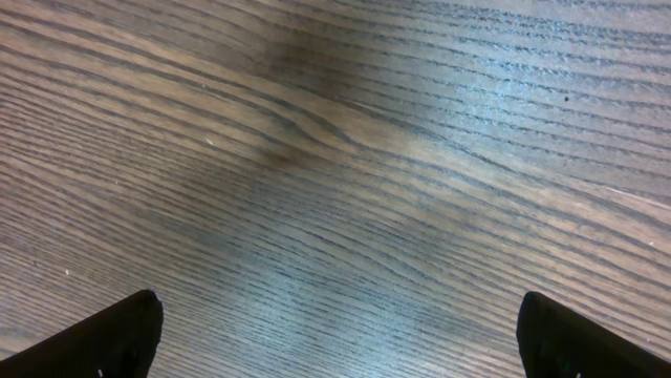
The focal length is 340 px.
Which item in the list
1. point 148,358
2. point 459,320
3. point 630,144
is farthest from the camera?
point 459,320

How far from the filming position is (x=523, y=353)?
87 mm

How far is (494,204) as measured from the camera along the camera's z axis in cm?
13.7

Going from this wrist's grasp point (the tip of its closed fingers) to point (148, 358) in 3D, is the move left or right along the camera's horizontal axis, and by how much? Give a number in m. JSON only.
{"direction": "left", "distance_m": 0.048}

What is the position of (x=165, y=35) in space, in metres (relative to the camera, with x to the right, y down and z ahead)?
(-0.069, -0.062, 0.135)

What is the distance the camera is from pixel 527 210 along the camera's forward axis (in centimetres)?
13.6

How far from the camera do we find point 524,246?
0.139 metres

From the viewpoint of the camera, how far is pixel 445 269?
0.145 meters

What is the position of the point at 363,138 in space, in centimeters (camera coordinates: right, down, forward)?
(1.1, -2.1, 13.6)

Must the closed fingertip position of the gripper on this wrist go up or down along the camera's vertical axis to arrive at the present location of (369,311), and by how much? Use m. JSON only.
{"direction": "down", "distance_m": 0.021}

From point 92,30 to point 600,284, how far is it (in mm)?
234

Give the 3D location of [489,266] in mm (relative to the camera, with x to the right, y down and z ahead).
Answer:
(64, 32, 143)

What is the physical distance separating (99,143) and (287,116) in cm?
8.7

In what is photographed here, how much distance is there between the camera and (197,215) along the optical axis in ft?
0.499

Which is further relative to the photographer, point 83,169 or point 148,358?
point 83,169

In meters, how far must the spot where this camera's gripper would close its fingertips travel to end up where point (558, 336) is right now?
0.054

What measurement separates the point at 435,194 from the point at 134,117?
0.430ft

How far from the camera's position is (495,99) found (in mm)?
128

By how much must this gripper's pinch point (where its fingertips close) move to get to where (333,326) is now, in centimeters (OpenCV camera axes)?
(0.0, 2.9, 6.2)

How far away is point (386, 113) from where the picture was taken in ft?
0.437

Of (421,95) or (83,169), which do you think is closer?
(421,95)

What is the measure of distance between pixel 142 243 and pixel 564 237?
18.5 centimetres

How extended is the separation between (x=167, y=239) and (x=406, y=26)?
137 mm

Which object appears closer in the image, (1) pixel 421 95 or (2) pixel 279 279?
(1) pixel 421 95

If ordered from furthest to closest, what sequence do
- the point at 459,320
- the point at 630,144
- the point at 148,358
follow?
1. the point at 459,320
2. the point at 630,144
3. the point at 148,358

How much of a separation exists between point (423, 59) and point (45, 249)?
195 millimetres

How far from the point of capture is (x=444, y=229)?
0.464ft
